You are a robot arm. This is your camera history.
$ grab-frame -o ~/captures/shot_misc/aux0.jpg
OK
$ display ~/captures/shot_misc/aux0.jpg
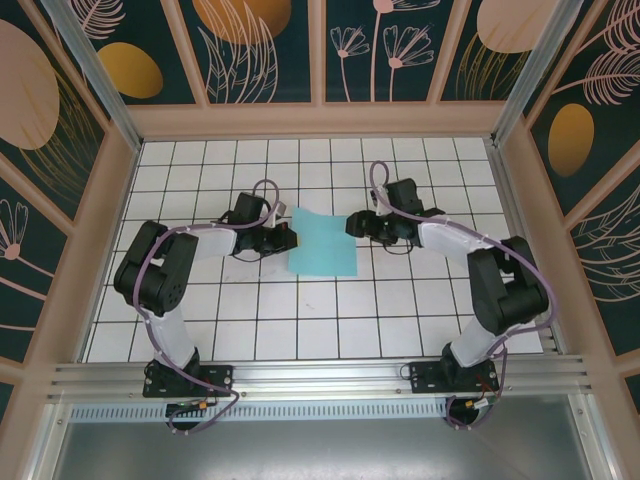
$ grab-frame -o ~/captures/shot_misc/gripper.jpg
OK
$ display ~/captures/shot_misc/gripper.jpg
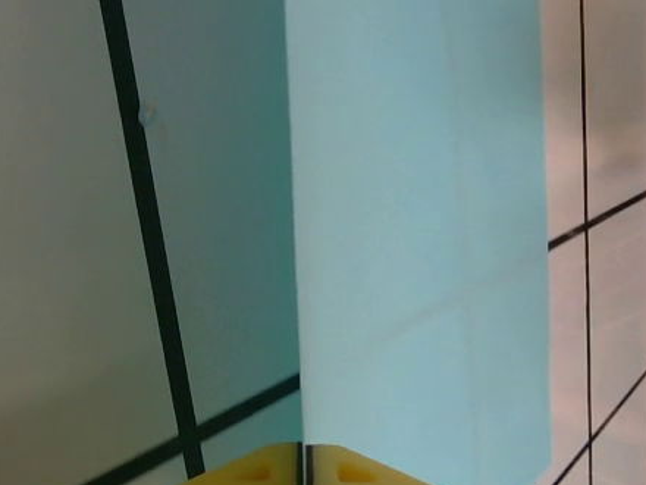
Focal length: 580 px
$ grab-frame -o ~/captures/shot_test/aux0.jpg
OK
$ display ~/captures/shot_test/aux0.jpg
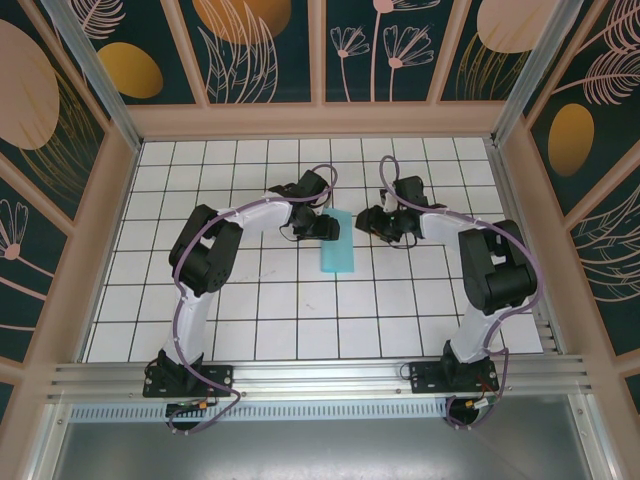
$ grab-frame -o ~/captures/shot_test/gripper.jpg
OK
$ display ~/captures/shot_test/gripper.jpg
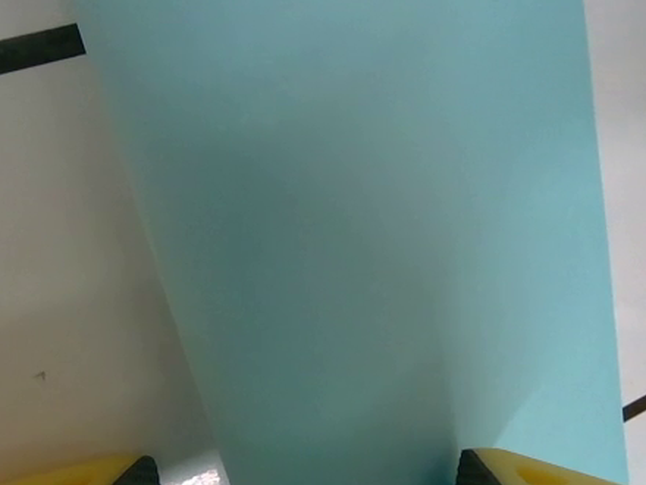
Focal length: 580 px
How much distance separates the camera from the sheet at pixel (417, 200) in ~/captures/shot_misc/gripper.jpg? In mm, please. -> The camera is 156mm from the sheet at pixel (417, 200) in ~/captures/shot_misc/gripper.jpg.
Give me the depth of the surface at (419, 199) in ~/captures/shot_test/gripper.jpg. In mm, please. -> 98mm from the camera.
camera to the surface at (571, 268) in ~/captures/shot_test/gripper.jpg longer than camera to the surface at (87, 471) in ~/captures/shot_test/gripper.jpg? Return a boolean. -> true
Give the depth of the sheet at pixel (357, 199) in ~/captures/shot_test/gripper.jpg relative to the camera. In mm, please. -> Somewhere near 93mm.
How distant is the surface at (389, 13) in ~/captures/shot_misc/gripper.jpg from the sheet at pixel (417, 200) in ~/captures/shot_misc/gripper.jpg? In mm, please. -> Close to 47mm.
